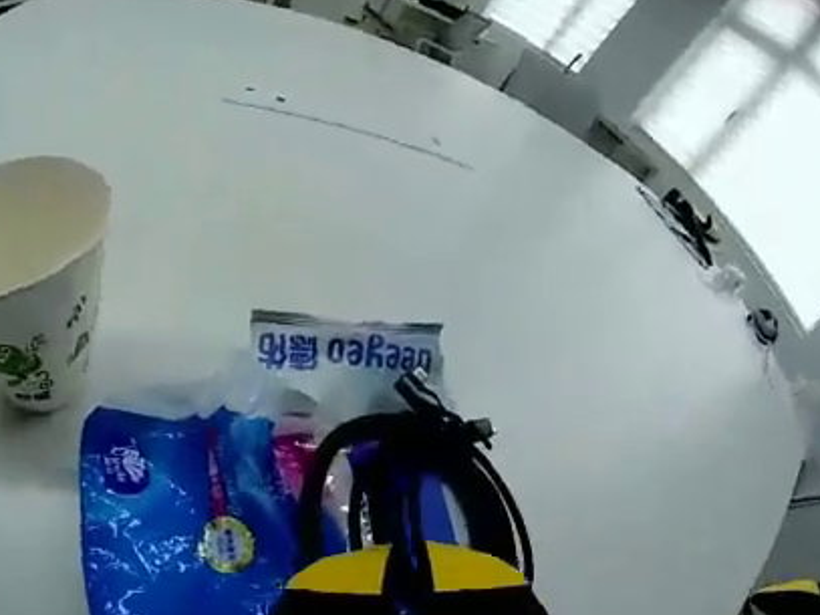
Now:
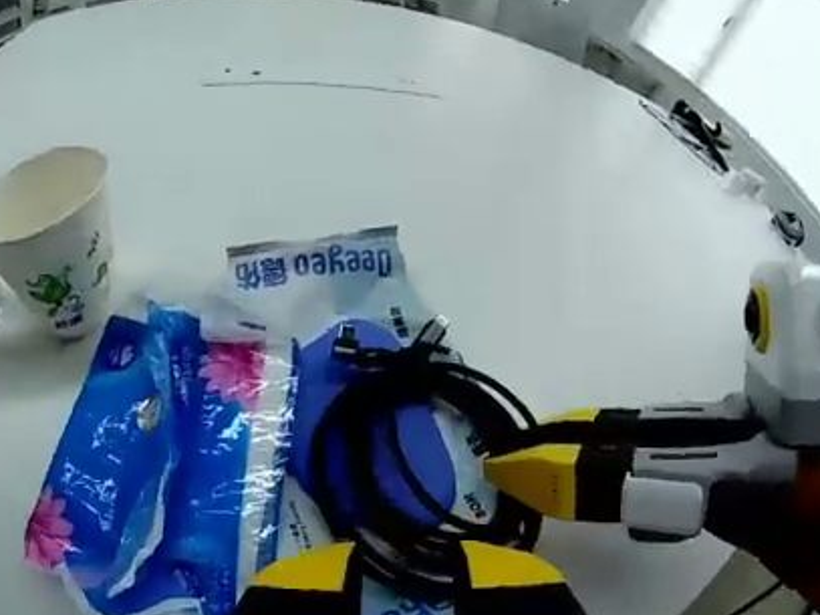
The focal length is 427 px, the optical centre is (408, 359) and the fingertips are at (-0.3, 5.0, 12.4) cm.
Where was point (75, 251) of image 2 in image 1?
[51, 319]
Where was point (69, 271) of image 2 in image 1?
[40, 343]
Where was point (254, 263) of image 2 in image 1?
[282, 336]
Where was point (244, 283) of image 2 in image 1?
[267, 358]
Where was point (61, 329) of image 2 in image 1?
[22, 401]
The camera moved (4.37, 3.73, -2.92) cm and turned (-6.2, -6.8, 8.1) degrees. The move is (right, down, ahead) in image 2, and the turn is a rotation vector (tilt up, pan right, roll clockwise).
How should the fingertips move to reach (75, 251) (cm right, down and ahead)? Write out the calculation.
In image 1: (51, 319)
Lens distortion: too large to triangulate
Depth: about 13.4 cm
Right of the camera: about -14.0 cm
Down from the camera: about -4.5 cm
Offset = (right, down, depth) - fingertips = (-14.0, -4.5, 13.4) - (-0.3, 5.0, 12.4) = (-13.7, -9.5, 1.0) cm
Between the fingers? no
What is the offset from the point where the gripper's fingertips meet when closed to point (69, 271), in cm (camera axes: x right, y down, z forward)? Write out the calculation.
In image 1: (40, 343)
Lens distortion: too large to triangulate
Depth: about 13.8 cm
Right of the camera: about -14.6 cm
Down from the camera: about -3.8 cm
Offset = (right, down, depth) - fingertips = (-14.6, -3.8, 13.8) - (-0.3, 5.0, 12.4) = (-14.3, -8.8, 1.4) cm
Between the fingers? no
